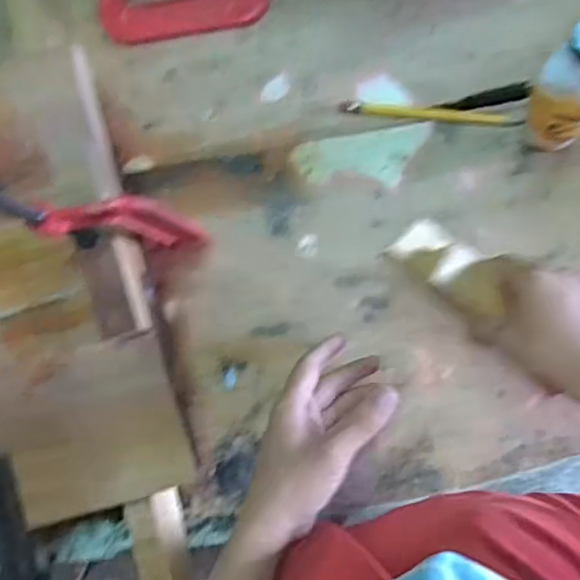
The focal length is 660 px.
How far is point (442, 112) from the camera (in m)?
0.643
